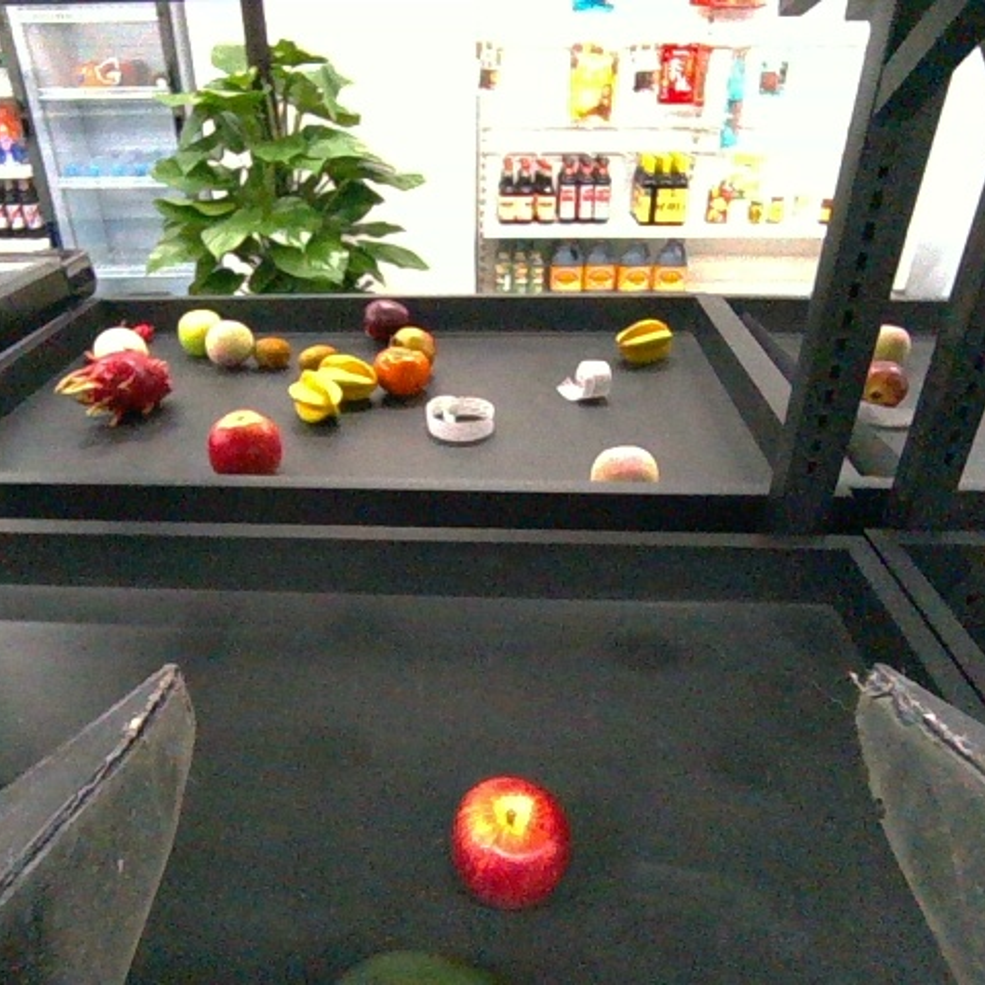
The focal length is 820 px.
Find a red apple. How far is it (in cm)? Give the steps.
Location: (509, 842)
Edges: (454, 842), (569, 842)
Size in the image = 569 − 454 = 115 px
True size ≈ 7.6 cm
Depth = focal length × true size ÷ size in the image = 820 × 7.6 ÷ 115 = 54.2 cm
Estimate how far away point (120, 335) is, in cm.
139.8
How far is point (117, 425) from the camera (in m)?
1.224
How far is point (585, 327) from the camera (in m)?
1.509
